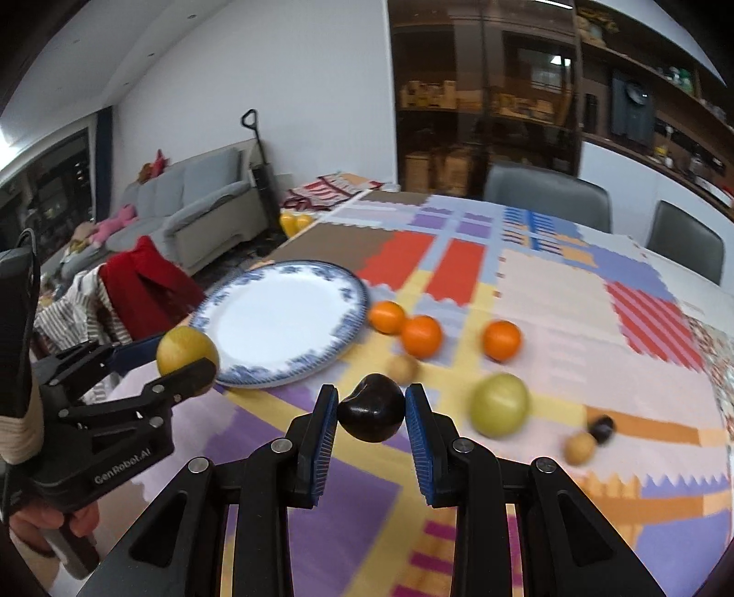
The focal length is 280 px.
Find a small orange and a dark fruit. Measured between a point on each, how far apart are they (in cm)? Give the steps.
Small orange: at (503, 336), depth ≈ 23.0 cm
Dark fruit: at (373, 413), depth ≈ 11.0 cm
Difference in the image plane ≈ 11.7 cm
Depth difference = 23.0 - 11.0 = 12.0 cm
Distance = √(difference in the image plane² + depth difference²) = √(11.7² + 12.0²) = 16.8 cm
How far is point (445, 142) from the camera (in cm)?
114.7
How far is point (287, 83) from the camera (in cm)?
133.9
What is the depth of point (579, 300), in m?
0.308
